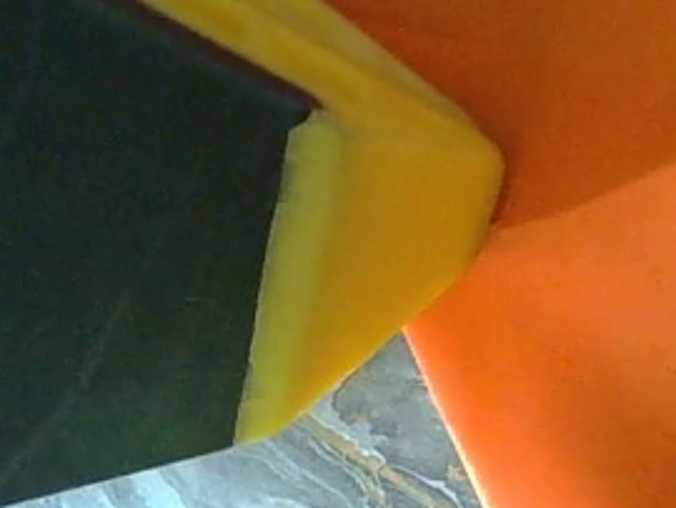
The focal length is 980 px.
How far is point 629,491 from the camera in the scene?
10.8 cm

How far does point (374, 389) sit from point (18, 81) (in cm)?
7.2

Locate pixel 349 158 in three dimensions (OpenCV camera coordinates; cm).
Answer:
(0.1, -0.8, 8.4)

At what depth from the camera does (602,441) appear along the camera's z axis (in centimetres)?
10.9

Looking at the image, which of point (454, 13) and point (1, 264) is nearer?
point (1, 264)

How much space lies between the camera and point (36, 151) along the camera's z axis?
0.08 metres

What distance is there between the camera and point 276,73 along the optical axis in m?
0.08

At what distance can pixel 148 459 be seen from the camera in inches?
3.72

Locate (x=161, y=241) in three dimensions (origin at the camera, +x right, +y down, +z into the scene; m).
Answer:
(-0.014, -0.001, 0.083)

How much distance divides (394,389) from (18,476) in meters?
0.05

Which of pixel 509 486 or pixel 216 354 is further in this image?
pixel 509 486

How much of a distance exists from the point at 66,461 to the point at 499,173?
5.5cm

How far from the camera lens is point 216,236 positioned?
0.08 metres

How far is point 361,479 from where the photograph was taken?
13.5cm

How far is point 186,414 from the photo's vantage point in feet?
0.30

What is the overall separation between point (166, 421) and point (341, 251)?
0.075 feet

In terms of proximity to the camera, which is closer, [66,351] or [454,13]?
[66,351]

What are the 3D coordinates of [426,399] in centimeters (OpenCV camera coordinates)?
(1.2, 1.9, 12.7)

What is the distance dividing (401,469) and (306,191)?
59mm

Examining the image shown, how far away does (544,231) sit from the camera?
0.368ft
